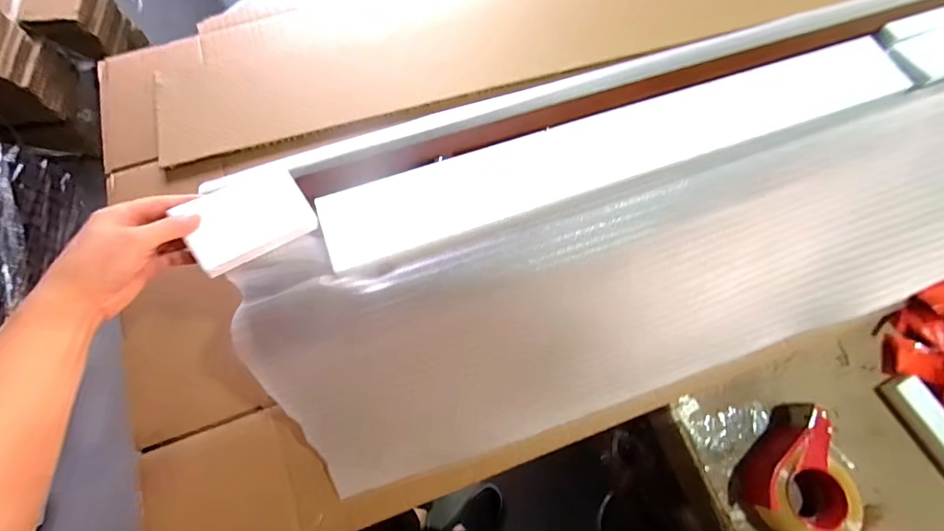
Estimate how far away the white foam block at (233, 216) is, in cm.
41.4
